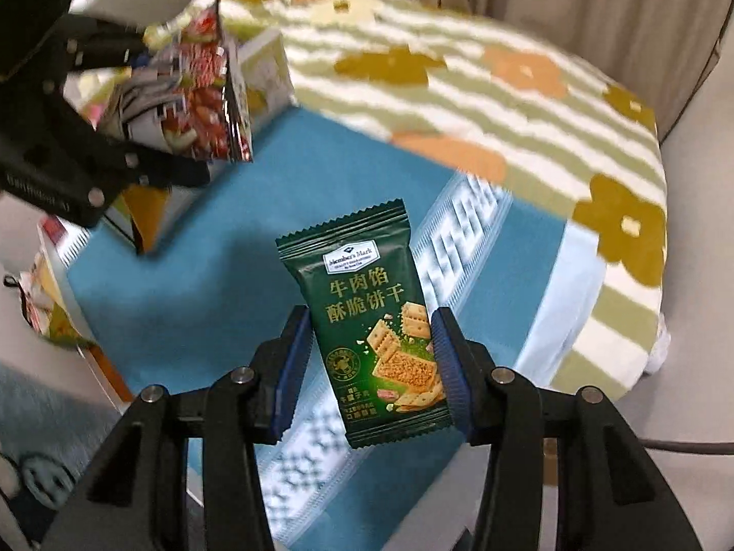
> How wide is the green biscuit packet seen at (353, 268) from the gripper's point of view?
It's about 43 millimeters across.
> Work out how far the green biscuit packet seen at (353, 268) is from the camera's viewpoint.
It's 119 millimeters away.
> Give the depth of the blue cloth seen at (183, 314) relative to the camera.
It's roughly 255 millimeters from the lens.
